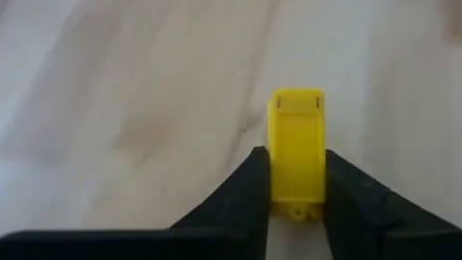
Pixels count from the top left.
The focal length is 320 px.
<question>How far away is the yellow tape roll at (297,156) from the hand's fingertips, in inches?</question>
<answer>0.6 in</answer>
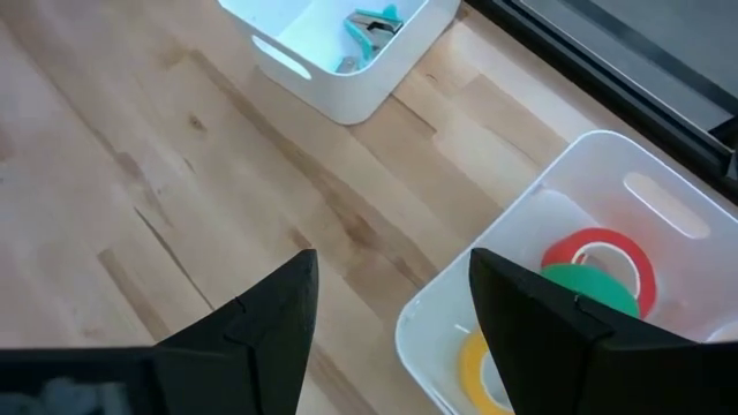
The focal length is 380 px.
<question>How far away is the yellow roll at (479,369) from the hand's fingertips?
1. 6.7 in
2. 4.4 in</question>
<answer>1.</answer>
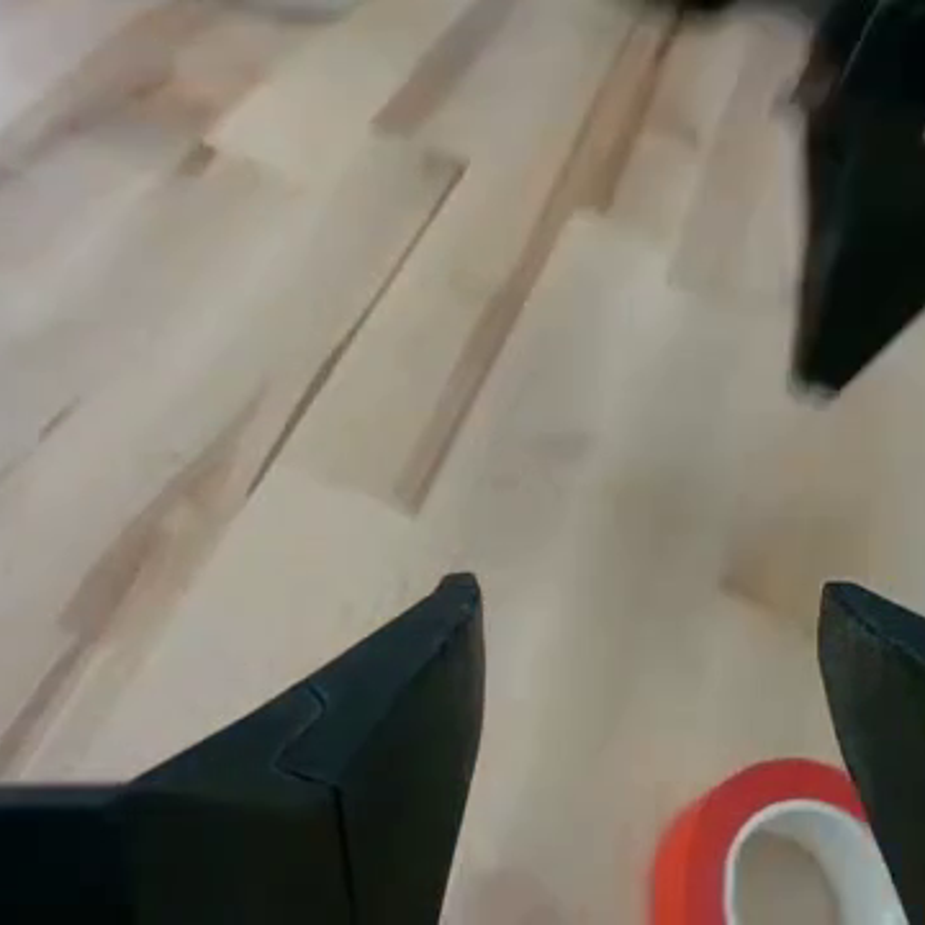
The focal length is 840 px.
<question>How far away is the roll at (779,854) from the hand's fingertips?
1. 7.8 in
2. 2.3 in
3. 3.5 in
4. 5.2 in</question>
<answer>4.</answer>
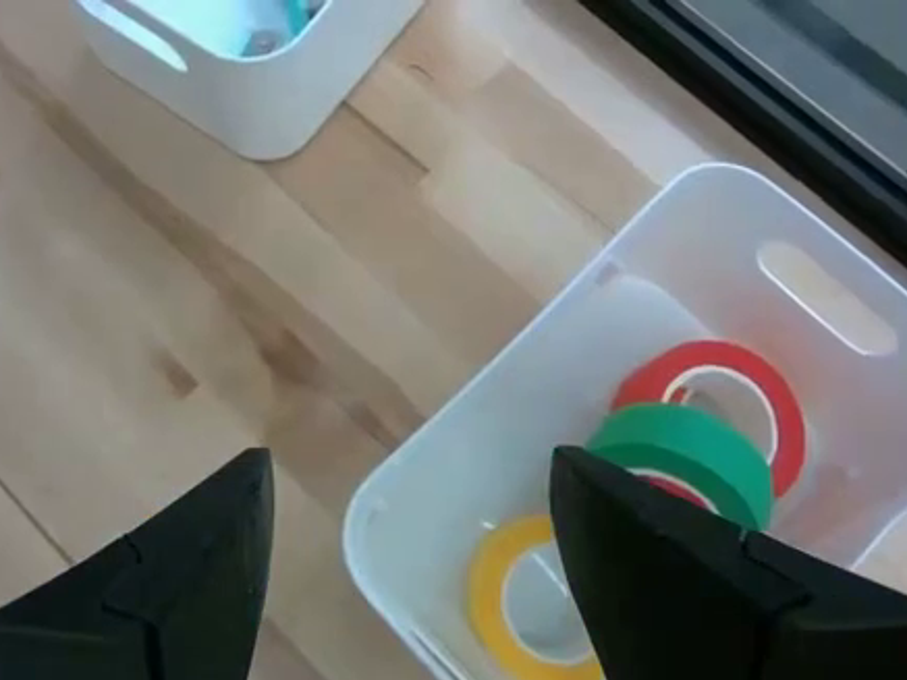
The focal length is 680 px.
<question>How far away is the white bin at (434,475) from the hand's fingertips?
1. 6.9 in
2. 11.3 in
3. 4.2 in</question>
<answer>1.</answer>
